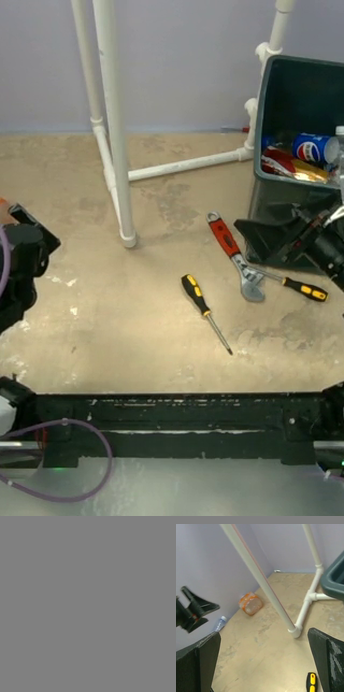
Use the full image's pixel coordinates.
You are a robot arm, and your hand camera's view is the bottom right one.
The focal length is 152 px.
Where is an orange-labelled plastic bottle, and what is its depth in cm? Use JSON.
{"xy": [251, 604], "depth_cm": 88.8}
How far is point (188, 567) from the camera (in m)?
0.73
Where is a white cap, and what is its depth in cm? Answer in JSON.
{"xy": [223, 618], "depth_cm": 87.2}
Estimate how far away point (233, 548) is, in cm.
85.9
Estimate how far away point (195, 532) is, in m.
0.72
